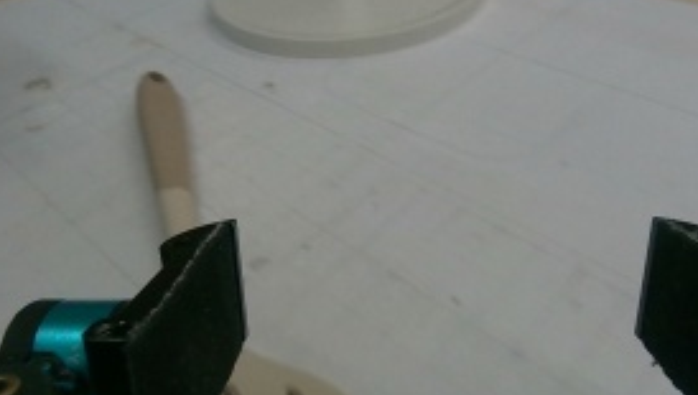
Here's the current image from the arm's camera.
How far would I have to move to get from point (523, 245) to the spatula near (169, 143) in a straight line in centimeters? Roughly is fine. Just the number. 18
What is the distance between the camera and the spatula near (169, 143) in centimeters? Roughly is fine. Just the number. 29
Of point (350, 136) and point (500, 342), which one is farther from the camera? point (350, 136)
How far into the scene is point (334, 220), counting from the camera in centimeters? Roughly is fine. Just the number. 25
